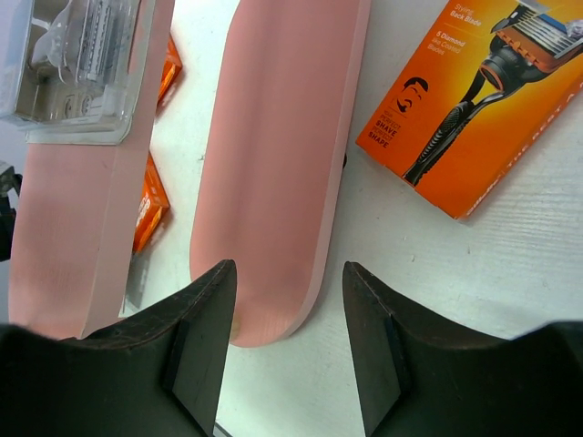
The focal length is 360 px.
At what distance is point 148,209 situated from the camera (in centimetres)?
49.2

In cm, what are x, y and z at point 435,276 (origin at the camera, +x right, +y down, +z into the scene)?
(10.1, 4.1, 24.8)

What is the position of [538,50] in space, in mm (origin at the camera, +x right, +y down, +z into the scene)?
(142, -95, 201)

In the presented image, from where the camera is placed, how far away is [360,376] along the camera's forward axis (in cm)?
10.8

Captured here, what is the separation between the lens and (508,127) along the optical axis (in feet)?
0.68

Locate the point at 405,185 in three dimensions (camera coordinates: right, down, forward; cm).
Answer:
(8.8, -2.4, 27.1)

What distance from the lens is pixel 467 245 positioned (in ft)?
0.78

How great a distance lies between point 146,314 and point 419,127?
216 mm

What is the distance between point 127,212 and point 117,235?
0.01 m

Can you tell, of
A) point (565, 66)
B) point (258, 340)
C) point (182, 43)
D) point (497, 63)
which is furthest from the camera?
point (182, 43)

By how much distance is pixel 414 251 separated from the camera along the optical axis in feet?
0.85

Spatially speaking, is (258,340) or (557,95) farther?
(258,340)

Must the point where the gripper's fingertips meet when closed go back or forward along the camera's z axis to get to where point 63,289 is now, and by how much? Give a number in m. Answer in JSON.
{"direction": "forward", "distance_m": 0.038}

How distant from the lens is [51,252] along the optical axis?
0.21 meters

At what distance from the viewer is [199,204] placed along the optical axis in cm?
40.1

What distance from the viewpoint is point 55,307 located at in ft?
0.63

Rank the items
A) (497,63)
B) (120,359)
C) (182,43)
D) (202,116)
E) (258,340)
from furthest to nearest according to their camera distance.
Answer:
(182,43)
(202,116)
(258,340)
(497,63)
(120,359)

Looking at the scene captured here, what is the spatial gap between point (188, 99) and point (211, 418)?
1.538ft

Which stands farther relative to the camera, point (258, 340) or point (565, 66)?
point (258, 340)

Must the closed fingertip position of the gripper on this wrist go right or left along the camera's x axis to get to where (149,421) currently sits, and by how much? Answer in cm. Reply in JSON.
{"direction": "left", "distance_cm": 2.4}

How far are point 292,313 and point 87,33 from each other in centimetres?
23.1

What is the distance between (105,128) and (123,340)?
0.413 ft

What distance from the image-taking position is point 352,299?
0.12 metres

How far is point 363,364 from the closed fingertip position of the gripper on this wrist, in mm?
57

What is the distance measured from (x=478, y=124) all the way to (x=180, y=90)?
16.75 inches

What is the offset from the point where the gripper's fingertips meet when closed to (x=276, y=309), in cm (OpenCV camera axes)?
(-0.8, 6.0, 15.7)

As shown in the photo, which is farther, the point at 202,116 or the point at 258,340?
the point at 202,116
